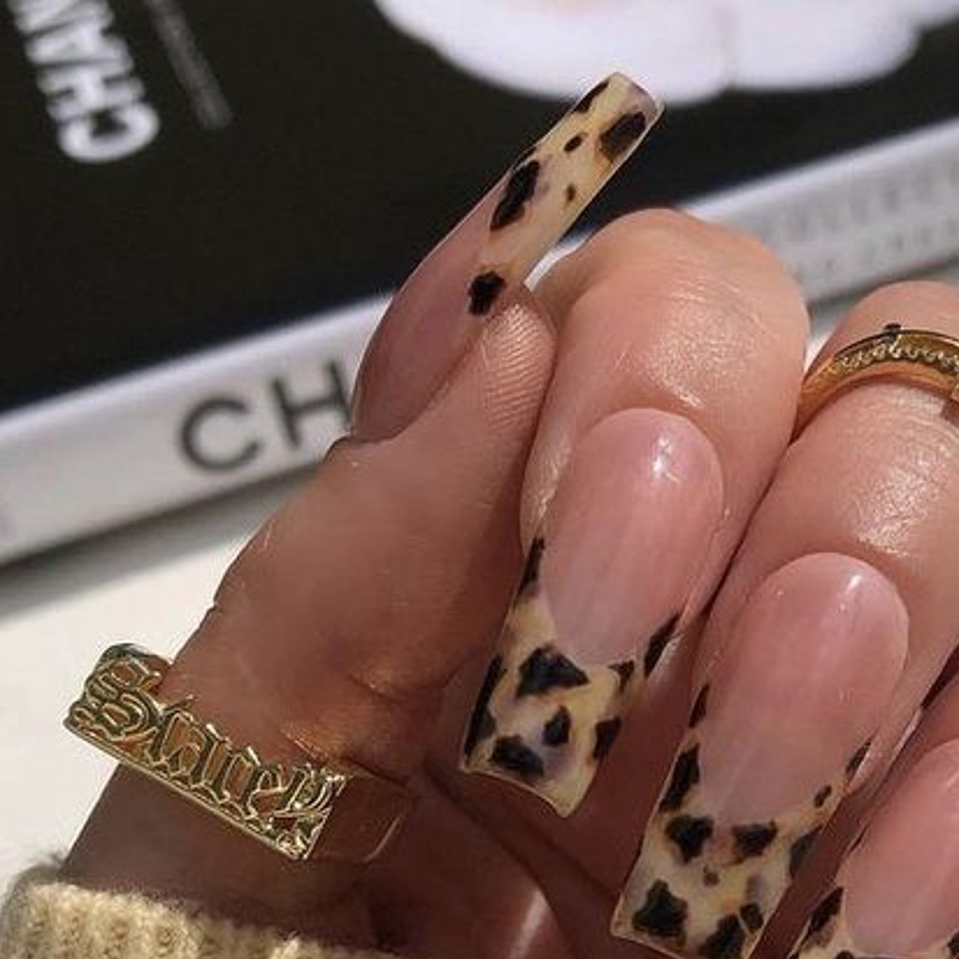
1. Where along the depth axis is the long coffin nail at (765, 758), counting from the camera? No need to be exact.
Seen from the camera, the long coffin nail at (765, 758) lies at a depth of 18 cm.
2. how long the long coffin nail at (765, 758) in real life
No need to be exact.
Tip to tip, the long coffin nail at (765, 758) measures about 3 cm.
